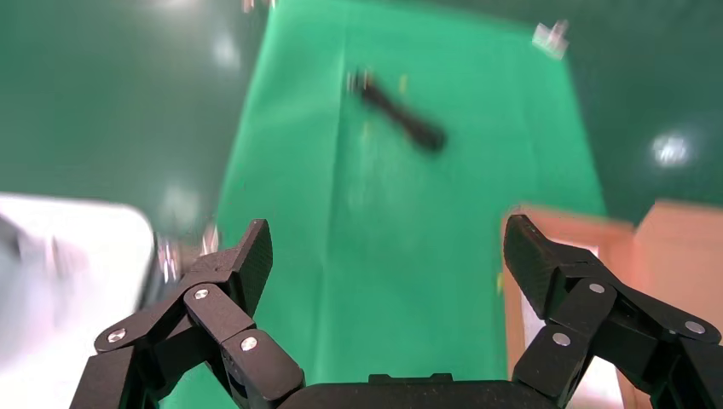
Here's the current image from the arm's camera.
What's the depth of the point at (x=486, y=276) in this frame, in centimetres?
Its depth is about 49 cm.
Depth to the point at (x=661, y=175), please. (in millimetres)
The depth is 619 mm.
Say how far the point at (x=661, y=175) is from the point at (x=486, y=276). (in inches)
roughly 15 in
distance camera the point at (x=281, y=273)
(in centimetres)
44 cm from the camera.
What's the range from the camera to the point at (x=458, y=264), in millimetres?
Depth: 489 mm.
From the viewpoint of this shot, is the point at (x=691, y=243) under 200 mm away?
Nope.
